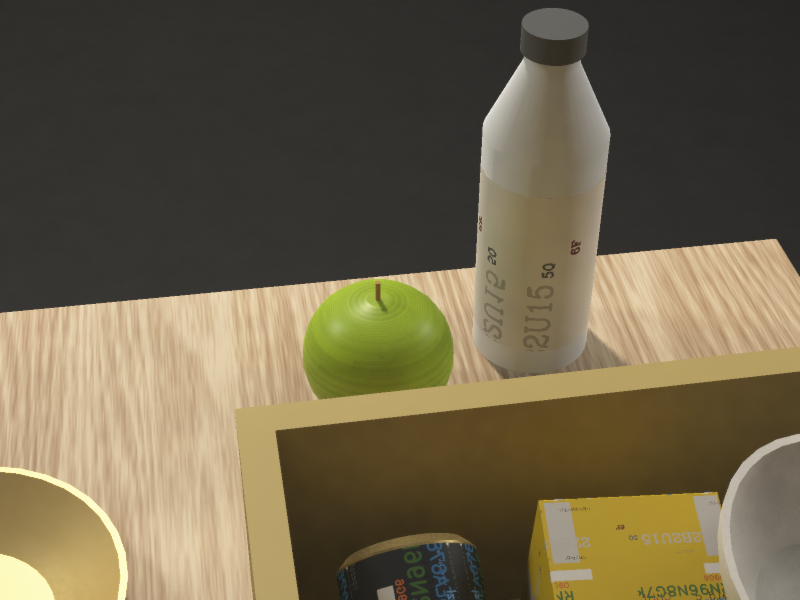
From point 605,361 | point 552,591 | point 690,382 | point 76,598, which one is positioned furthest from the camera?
point 605,361

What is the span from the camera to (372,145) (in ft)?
6.61

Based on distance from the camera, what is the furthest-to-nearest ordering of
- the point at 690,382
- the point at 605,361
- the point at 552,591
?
1. the point at 605,361
2. the point at 690,382
3. the point at 552,591

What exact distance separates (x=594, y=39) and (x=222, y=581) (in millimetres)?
1772

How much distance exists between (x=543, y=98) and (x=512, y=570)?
0.21m

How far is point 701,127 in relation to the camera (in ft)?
6.75

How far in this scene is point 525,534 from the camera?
582 millimetres

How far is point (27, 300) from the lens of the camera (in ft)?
5.71

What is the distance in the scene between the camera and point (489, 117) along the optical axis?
66.3cm

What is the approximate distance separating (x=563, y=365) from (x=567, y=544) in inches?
9.56

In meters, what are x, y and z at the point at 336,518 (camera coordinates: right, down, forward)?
(-0.025, 0.086, 0.556)

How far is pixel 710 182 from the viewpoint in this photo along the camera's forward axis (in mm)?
1948

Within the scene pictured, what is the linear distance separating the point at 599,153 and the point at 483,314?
0.368 ft

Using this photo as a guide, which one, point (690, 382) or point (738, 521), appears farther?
point (690, 382)

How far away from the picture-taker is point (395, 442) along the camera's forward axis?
1.756 feet

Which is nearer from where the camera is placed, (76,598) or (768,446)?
(768,446)

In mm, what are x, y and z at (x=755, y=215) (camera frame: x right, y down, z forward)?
(477, -113, 1888)

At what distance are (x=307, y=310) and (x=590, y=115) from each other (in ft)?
0.66

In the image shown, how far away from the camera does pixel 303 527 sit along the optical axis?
55.7 centimetres

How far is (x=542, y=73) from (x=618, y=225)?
4.117ft

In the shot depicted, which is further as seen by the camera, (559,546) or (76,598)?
(76,598)

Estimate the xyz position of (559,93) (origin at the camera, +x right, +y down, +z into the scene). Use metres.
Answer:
(0.072, -0.093, 0.636)

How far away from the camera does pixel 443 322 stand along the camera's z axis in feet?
2.21
